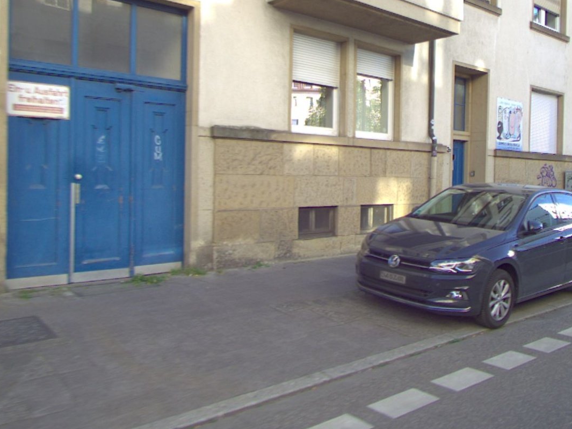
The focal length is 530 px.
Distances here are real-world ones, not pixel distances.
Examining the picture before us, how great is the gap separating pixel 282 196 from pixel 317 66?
2.30 metres

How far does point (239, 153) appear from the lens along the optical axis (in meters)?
7.95

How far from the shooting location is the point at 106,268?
7170mm

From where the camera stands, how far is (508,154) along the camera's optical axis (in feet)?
41.2

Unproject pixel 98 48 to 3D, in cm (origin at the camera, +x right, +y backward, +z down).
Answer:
(-377, -1078, -323)

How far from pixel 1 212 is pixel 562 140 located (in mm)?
13782

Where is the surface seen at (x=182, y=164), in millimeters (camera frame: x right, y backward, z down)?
(-1465, -7685, -699)

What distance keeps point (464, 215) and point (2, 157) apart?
5.33 metres

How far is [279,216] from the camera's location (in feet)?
27.8

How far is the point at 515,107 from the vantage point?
12.7 meters

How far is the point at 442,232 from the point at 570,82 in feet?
37.0

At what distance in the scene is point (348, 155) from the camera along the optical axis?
9.33m

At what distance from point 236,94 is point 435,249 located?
3.96m

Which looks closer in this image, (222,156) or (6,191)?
(6,191)

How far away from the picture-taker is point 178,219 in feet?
25.4

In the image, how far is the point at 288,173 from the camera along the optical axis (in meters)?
8.51

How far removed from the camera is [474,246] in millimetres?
5390

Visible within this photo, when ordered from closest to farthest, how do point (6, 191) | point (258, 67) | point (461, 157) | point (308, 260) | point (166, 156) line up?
point (6, 191), point (166, 156), point (258, 67), point (308, 260), point (461, 157)

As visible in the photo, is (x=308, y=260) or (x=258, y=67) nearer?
(x=258, y=67)

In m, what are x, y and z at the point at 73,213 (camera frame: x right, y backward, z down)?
(-2.65, -6.86, -0.02)

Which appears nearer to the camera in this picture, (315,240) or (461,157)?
(315,240)

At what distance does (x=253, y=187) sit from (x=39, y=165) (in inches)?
116

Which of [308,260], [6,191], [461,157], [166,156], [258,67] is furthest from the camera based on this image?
[461,157]
